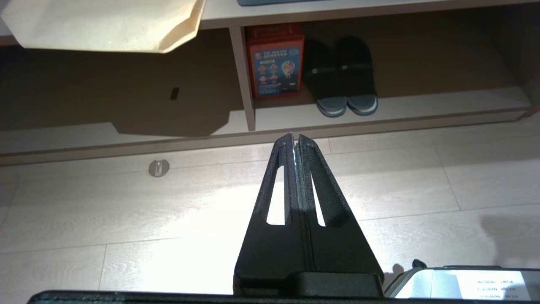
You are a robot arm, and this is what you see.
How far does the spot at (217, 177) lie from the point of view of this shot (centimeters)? 77.6cm or so.
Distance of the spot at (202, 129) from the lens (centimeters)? Maybe 76.0cm.
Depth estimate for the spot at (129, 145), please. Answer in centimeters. Approximately 75.4cm.
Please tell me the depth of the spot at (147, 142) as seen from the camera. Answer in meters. Estimated at 0.752m.
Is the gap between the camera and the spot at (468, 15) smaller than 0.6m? No.
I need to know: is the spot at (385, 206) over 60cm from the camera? Yes.
